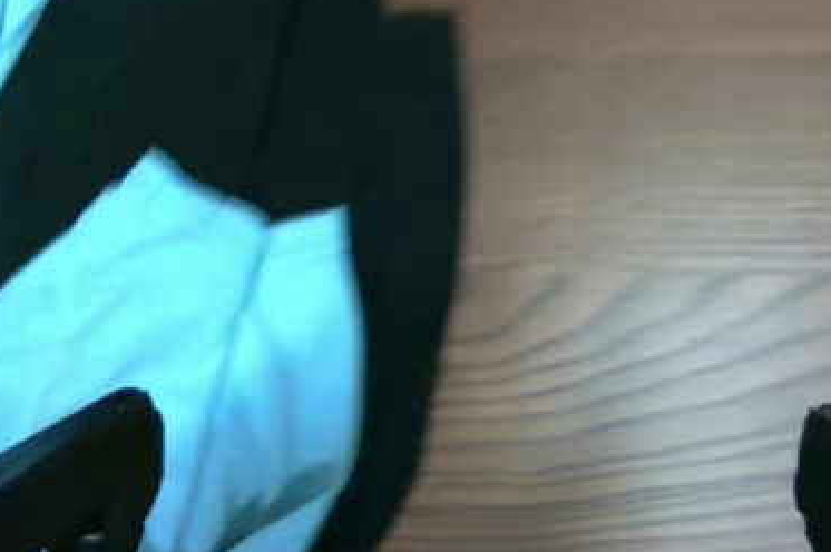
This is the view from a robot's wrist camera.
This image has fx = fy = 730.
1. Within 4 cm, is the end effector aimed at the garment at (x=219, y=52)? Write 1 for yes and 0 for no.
0
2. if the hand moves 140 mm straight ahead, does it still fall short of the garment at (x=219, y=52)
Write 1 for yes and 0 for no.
1
